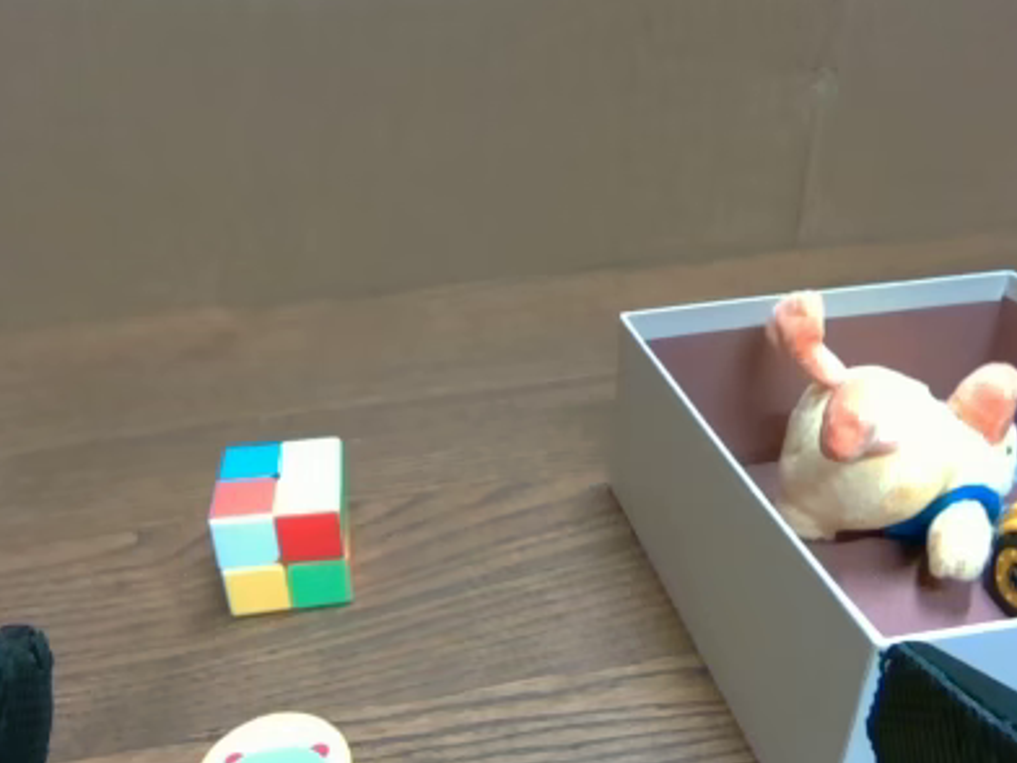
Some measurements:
Which vertical rule-of-thirds line is the cube @ (276, 496) nearer to: right or left? Answer in JSON.
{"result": "left"}
In a top-bottom mirrored copy of this photo, which side shows the cube @ (276, 496), left or right? Answer in JSON.
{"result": "left"}
